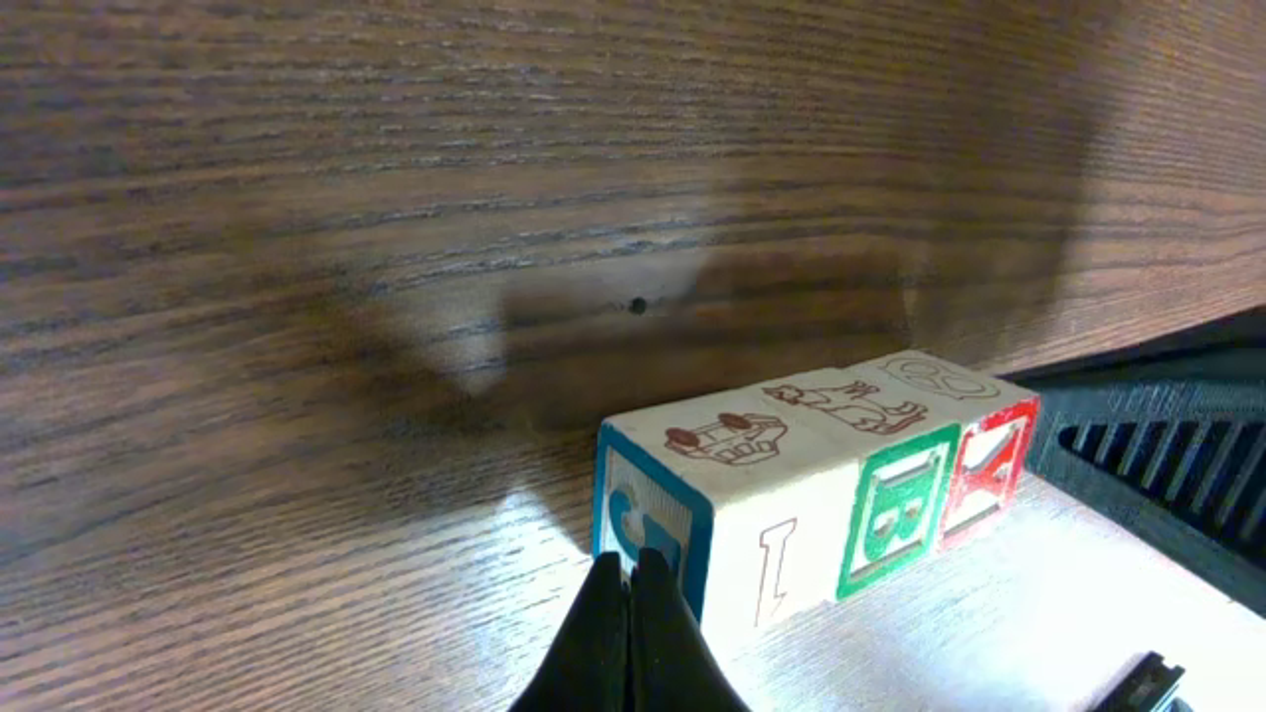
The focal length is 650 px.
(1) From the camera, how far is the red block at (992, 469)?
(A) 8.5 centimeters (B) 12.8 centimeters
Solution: (B) 12.8 centimeters
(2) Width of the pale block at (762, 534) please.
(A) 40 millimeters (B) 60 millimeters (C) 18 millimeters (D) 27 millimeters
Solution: (A) 40 millimeters
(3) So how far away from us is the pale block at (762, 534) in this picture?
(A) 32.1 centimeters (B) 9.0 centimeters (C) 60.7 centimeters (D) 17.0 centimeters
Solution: (B) 9.0 centimeters
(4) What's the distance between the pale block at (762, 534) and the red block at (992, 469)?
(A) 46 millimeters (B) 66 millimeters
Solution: (B) 66 millimeters
